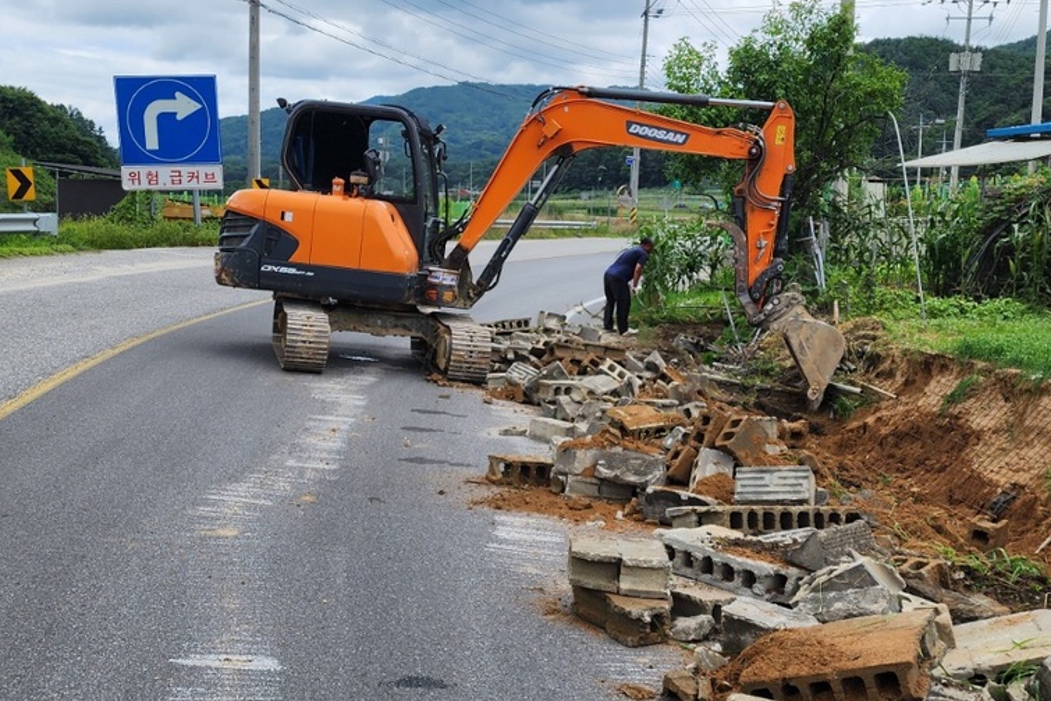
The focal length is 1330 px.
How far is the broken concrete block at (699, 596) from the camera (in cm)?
624.6
